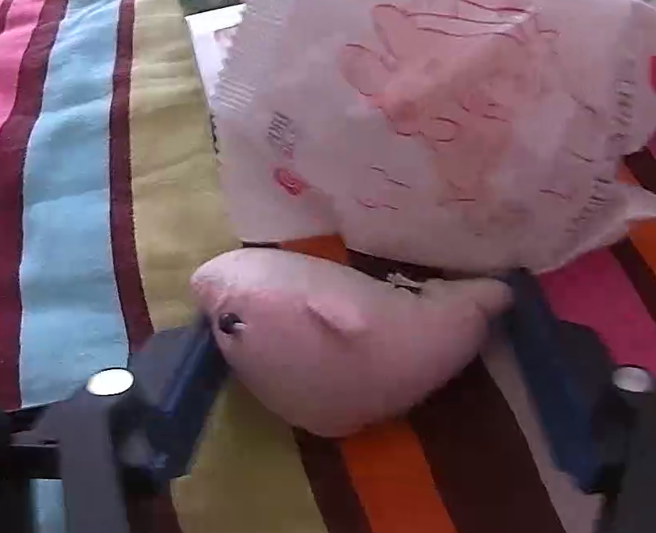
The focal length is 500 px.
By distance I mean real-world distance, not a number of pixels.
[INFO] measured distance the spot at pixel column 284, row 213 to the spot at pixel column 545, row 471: 8.9 cm
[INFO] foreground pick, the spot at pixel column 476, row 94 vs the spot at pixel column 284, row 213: The spot at pixel column 476, row 94
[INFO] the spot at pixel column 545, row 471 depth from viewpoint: 10.3 cm
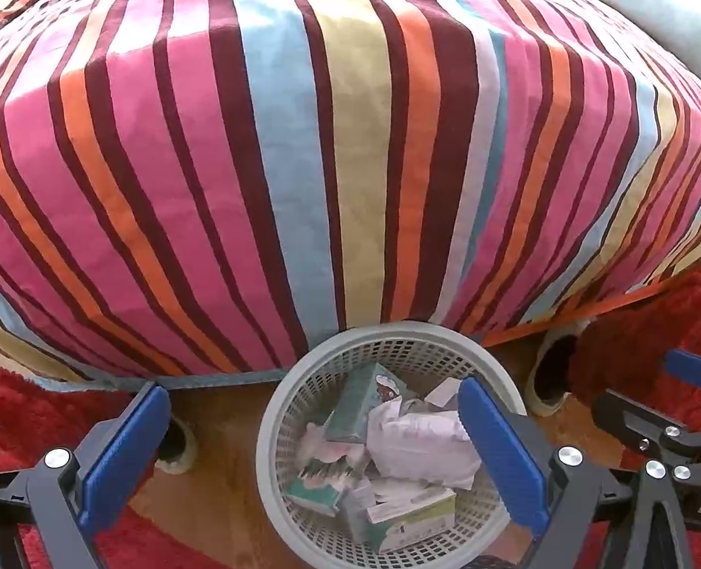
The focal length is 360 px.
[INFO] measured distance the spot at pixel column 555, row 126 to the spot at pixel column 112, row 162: 26.6 cm
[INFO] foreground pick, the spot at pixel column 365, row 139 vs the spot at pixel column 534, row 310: The spot at pixel column 365, row 139
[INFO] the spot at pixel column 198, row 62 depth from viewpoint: 13.1 cm
